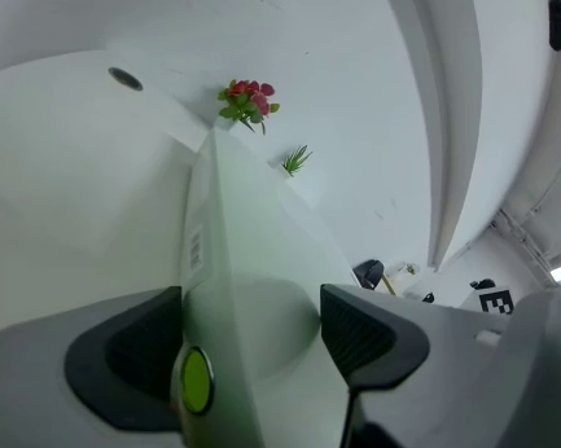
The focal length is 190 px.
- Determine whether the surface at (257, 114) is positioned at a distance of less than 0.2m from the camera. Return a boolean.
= false
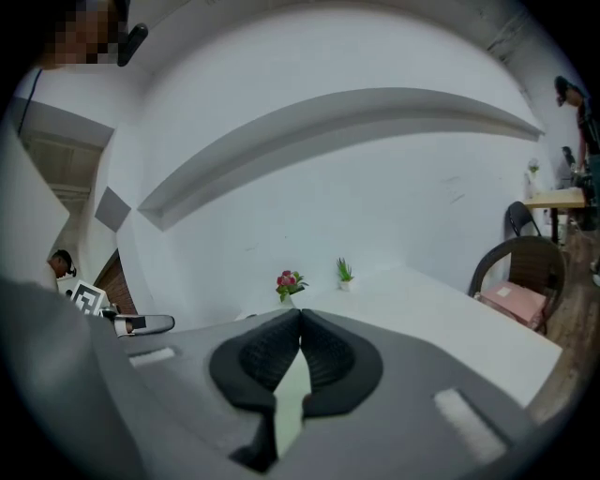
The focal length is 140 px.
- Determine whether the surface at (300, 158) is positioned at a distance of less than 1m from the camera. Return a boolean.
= true
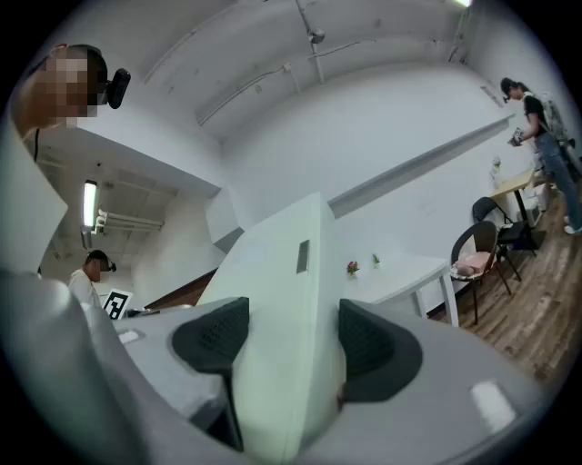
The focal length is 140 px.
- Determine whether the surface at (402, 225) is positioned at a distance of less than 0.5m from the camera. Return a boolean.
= false
